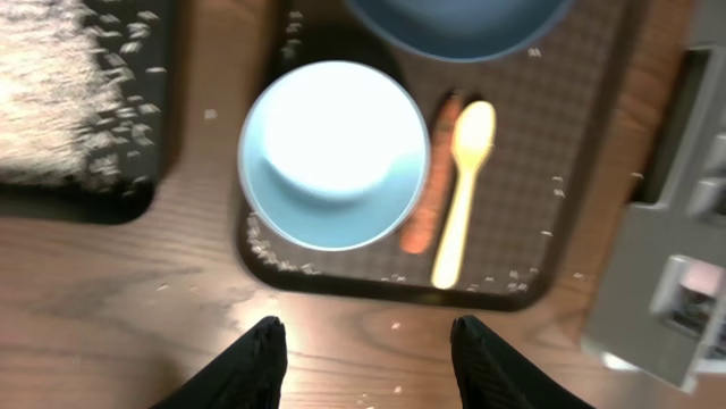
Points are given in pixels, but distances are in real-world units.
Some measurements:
How much distance lies between point column 631, row 318 and point column 135, row 166, point to point? roughly 17.4 inches
How far back from the lens is point column 272, row 113? roughly 9.6 inches
What distance separates point column 135, row 166 from the camera? roughly 9.6 inches
What's the depth to point column 408, row 84? roughly 11.1 inches
